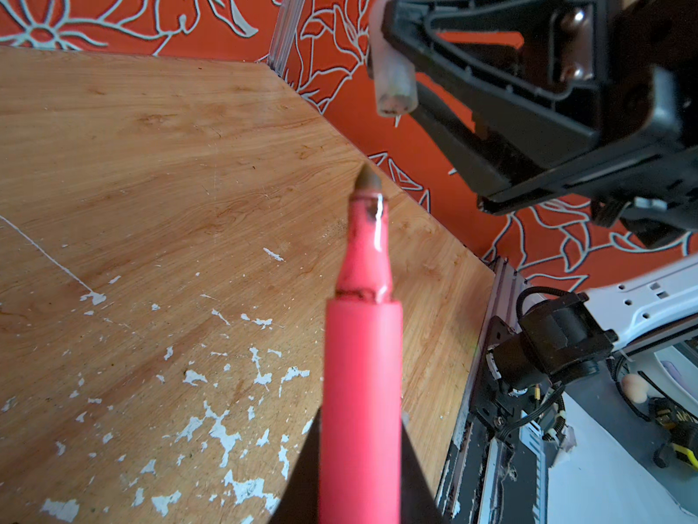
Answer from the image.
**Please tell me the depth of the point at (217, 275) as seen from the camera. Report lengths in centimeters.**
32.3 cm

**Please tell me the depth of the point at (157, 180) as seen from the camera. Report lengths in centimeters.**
35.9 cm

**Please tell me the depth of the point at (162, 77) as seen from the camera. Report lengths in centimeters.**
48.0 cm

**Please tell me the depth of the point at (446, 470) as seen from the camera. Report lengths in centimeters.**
32.0 cm

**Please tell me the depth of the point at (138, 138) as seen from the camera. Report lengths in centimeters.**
38.2 cm

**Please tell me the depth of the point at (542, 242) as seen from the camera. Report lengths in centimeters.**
63.6 cm

